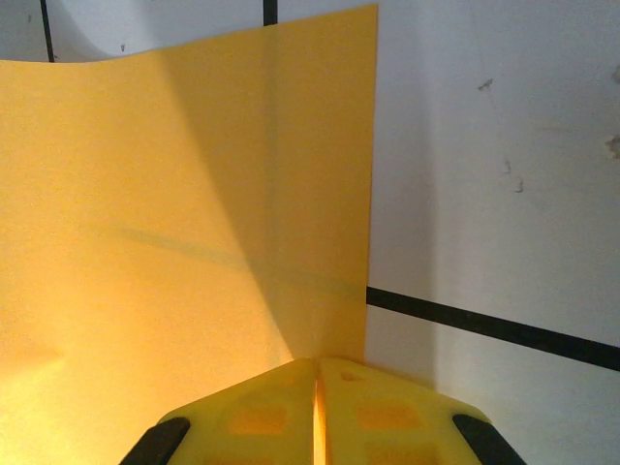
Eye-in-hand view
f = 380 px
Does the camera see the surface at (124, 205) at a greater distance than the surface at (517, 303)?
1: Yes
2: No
1
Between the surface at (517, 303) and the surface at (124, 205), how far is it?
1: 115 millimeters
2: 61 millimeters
1
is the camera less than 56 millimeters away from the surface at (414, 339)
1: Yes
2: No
2
